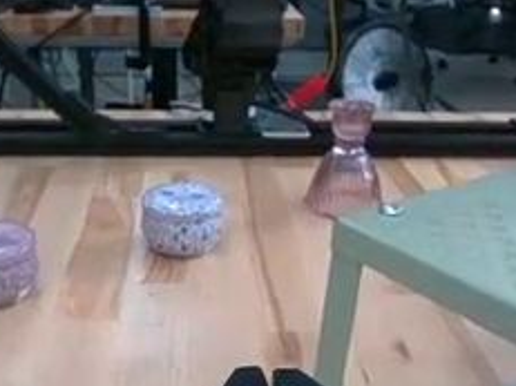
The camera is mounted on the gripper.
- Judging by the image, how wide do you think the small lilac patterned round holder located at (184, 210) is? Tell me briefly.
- Approximately 5.9 cm.
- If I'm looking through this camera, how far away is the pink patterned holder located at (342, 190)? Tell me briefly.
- Close to 61.8 cm.
